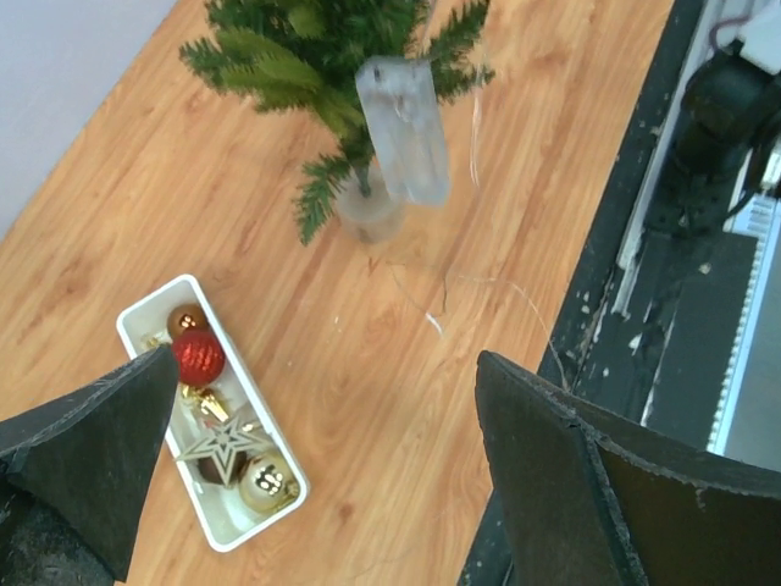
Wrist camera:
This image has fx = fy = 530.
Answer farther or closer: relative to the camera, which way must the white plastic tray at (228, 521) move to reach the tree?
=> closer
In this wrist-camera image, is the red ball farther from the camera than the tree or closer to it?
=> farther
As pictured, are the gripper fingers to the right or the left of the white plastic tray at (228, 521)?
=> right
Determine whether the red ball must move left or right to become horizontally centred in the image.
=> right
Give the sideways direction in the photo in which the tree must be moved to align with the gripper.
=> right
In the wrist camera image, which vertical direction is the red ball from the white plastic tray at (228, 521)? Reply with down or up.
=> up
